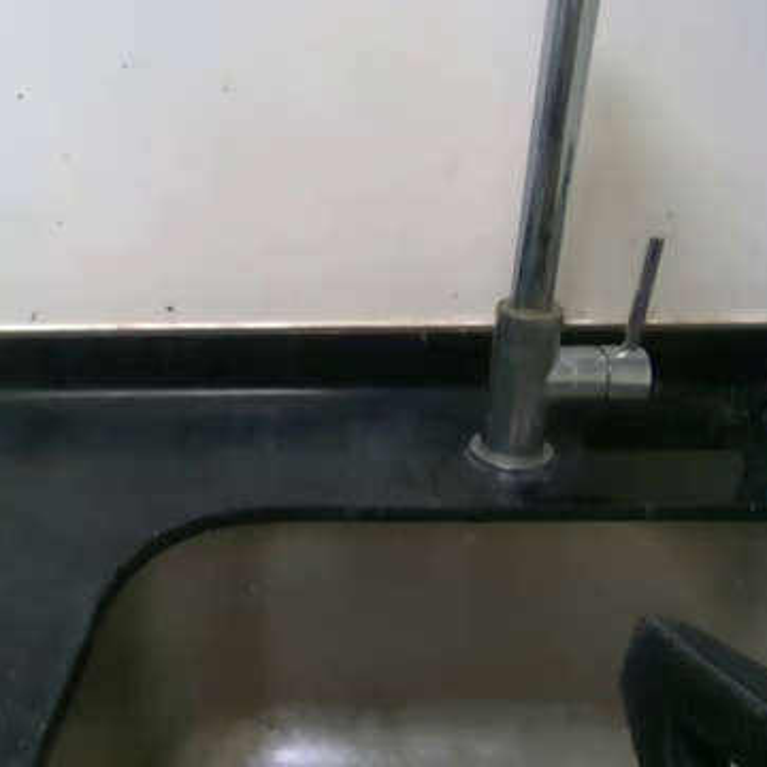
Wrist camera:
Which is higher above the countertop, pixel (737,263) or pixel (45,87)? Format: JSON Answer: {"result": "pixel (45,87)"}
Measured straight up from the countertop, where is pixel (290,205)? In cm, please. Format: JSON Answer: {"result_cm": 13.9}
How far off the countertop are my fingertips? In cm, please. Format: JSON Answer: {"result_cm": 17.2}
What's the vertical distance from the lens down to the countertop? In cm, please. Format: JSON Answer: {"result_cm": 24.3}
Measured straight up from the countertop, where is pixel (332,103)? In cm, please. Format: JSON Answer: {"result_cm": 20.7}
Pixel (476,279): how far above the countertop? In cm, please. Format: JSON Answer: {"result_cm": 8.1}
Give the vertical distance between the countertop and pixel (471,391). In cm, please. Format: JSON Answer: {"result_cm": 0.0}
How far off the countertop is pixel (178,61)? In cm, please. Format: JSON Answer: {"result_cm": 23.6}
